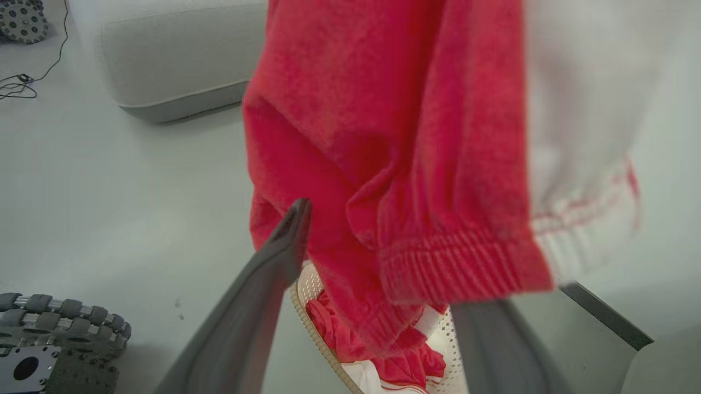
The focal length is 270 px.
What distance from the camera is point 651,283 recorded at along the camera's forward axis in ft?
1.430

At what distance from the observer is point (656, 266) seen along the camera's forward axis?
0.424 metres
